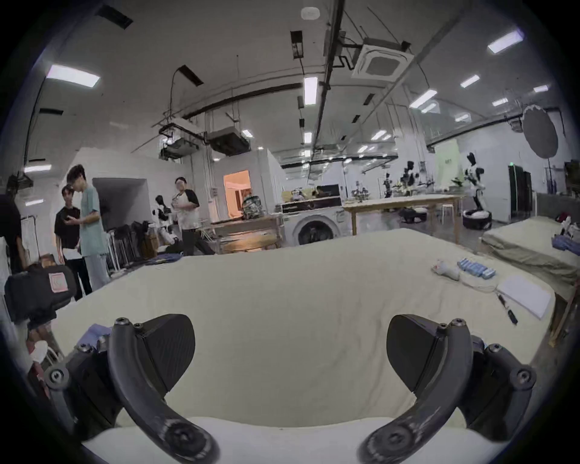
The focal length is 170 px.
The estimated depth of the table @ (283,283) from the camera is two feet.
Of the point at (294,233) and the point at (214,273), the shallower in depth is the point at (214,273).
From where the picture was taken, the point at (415,137) is about sixteen feet away.
Measured from the camera, the point at (153,198) is thirteen feet away.
From the viewpoint of this photo, the point at (216,159) is twenty-one feet away.
The distance between the lens and the point at (226,255) is four feet.
